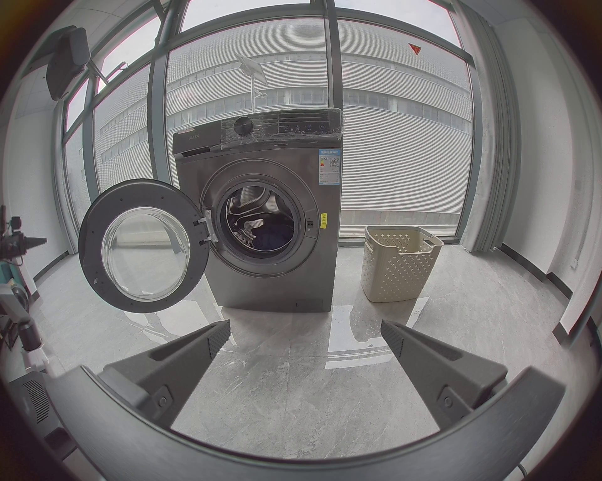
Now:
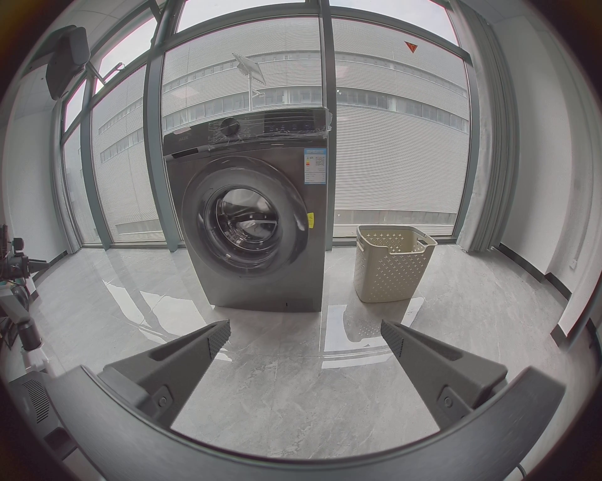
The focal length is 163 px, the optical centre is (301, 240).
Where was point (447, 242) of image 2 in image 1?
[450, 243]
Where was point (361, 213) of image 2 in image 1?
[362, 213]
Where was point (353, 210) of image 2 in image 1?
[354, 211]
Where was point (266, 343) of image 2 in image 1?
[276, 344]
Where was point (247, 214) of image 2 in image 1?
[255, 214]
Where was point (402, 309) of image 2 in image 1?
[409, 308]
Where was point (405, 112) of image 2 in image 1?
[406, 113]
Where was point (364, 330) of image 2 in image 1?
[371, 329]
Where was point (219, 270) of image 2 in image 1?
[229, 270]
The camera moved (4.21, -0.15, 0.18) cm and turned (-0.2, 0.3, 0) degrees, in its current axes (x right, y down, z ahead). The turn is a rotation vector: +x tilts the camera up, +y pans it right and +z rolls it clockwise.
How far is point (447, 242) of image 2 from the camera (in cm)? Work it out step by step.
Match in image 1: (450, 243)
Lens distortion: too large to triangulate
Depth by eye ≈ 137.0 cm
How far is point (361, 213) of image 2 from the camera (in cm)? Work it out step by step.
Match in image 1: (362, 213)
Lens distortion: small
With the camera's turn undone = (362, 213) rotated by (0.2, -0.3, 0) degrees = (361, 212)
Shift in y = 212 − 213 = -1 px, too small to triangulate
Depth by eye ≈ 130.3 cm
